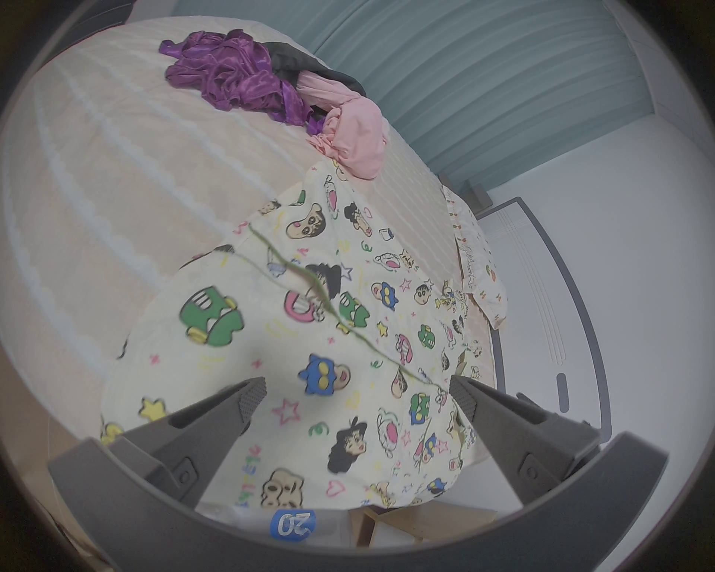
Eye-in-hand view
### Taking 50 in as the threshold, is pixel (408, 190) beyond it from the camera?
No.

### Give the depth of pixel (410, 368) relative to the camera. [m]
Around 0.268 m.

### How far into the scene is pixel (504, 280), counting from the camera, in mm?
Around 882 mm.

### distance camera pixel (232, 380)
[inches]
Around 4.8 in.

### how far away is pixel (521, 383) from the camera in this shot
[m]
Around 0.595 m.

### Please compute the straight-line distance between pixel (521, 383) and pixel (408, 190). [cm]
Around 88.8 cm.

